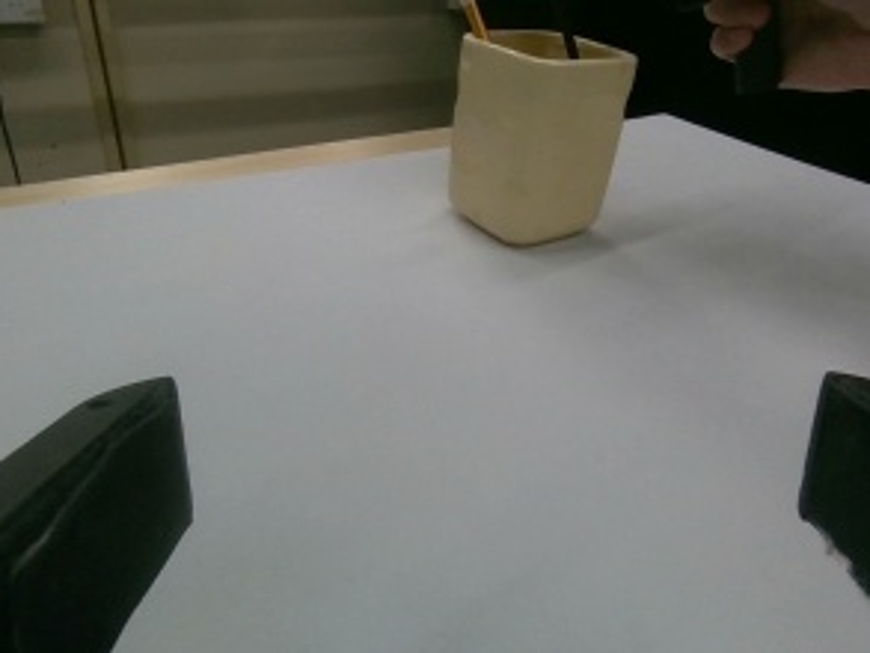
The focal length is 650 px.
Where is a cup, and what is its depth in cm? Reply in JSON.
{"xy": [541, 102], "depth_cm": 34.4}
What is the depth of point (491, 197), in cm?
38.8
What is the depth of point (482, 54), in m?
0.360
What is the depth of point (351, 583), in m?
0.198
